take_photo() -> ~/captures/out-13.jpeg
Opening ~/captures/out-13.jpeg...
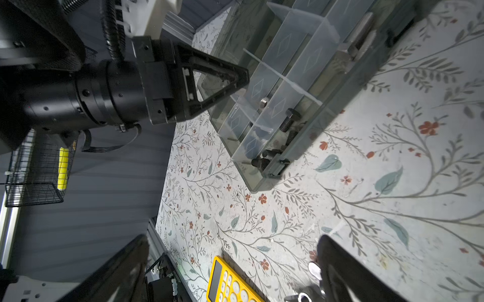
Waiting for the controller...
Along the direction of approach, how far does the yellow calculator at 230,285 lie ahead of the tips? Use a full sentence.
Measured along the approach axis, the fingertips are short of the yellow calculator at 230,285 by 4.1 in.

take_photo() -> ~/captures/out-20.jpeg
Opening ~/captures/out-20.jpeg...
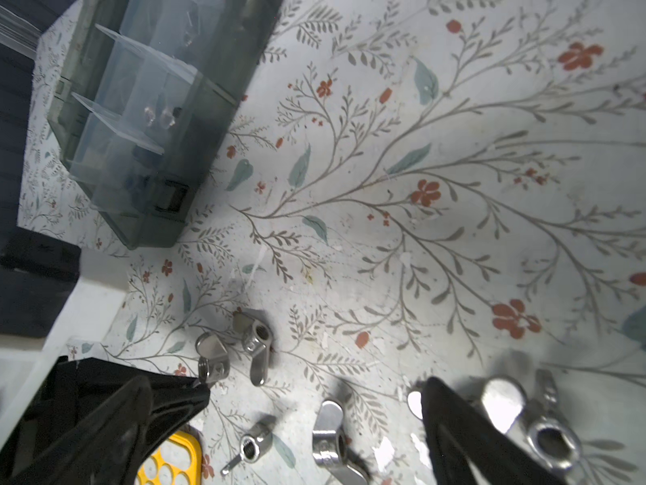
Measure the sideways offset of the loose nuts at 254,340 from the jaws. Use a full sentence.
The sideways correction needed to align the end effector with the loose nuts at 254,340 is 0.8 in to the left.

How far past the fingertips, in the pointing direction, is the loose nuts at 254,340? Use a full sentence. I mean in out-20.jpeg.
Moving straight along its axis, the tool tip reaches the level of the loose nuts at 254,340 after 3.2 in.

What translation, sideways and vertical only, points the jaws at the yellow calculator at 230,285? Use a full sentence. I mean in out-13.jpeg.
For a straight-on approach to the yellow calculator at 230,285, shift the end effector 0.1 in to the left and 10.0 in down.

